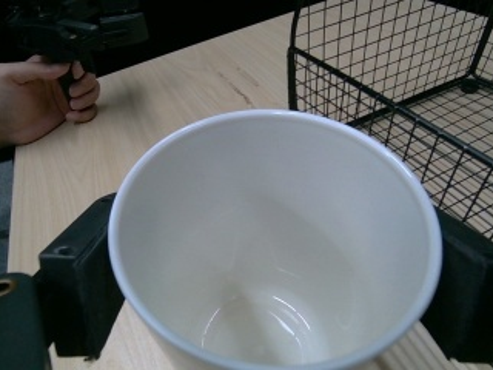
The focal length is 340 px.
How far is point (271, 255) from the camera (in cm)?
11.5
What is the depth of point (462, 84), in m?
0.33
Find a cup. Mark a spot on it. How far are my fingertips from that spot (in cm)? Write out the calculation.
Where the fingertips would meet: pixel (252, 210), depth ≈ 11.2 cm
Cup: pixel (278, 247), depth ≈ 11.2 cm
Ahead = object depth - fingertip depth = 11.2 - 11.2 = 0.0 cm
Right of the fingertips ≈ 0.9 cm
Down from the fingertips ≈ 1.2 cm
Total distance = √(ahead² + right² + down²) = √(0.0² + 0.9² + 1.2²) = 1.5 cm
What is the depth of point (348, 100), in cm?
35.0
